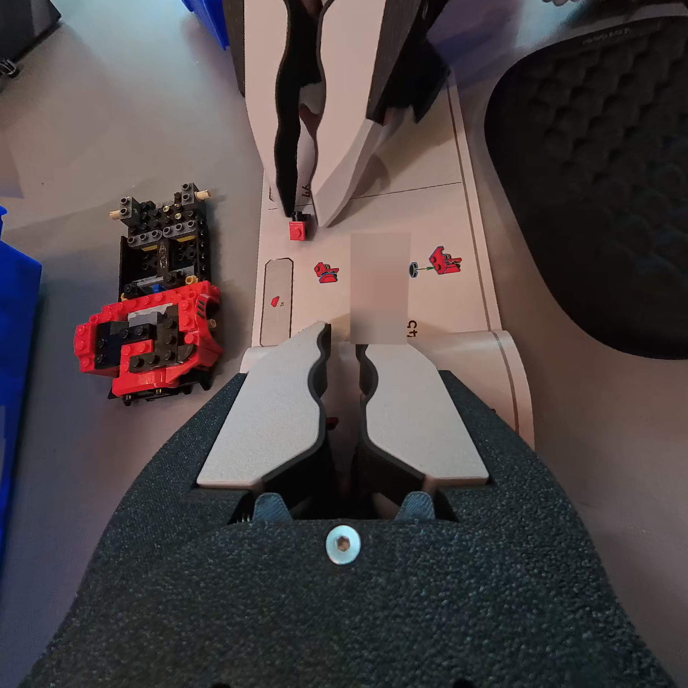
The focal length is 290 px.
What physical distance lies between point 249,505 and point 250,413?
25 mm

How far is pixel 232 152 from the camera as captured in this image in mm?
202

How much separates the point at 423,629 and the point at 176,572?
0.039 meters

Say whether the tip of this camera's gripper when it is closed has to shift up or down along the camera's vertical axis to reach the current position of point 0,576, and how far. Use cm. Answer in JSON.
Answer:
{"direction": "down", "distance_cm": 12.4}

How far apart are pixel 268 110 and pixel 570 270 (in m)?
0.160

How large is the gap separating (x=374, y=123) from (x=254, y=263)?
95 mm

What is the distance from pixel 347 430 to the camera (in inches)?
5.00

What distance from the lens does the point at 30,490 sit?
154mm

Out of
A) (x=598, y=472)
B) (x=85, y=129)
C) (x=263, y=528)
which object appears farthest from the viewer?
(x=85, y=129)

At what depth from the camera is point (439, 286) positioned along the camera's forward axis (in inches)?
5.85

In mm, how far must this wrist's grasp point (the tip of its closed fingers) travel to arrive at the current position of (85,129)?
283

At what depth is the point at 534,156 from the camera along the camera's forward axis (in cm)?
14.3

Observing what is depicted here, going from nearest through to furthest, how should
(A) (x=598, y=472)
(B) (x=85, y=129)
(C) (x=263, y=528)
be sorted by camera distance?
(C) (x=263, y=528) < (A) (x=598, y=472) < (B) (x=85, y=129)

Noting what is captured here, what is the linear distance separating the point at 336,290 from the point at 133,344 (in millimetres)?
104

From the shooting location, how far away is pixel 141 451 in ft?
0.494

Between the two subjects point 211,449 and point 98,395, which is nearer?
point 211,449

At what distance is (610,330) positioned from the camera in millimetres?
124

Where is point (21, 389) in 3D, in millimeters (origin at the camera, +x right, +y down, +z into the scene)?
(-185, 26, 165)

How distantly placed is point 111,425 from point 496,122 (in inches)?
10.58

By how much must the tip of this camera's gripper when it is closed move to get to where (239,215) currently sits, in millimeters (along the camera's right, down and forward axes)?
(-66, -73, 41)

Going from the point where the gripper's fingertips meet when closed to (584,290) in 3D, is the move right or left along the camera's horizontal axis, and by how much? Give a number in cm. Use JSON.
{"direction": "right", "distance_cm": 10.6}

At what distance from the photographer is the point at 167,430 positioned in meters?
0.152

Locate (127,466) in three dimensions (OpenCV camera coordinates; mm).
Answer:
(-112, 63, 150)

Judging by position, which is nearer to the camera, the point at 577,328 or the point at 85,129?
the point at 577,328

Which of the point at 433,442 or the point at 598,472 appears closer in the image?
the point at 433,442

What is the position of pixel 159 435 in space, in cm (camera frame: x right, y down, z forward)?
(-9.7, 4.8, 15.2)

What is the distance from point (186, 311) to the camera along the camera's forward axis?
0.459 ft
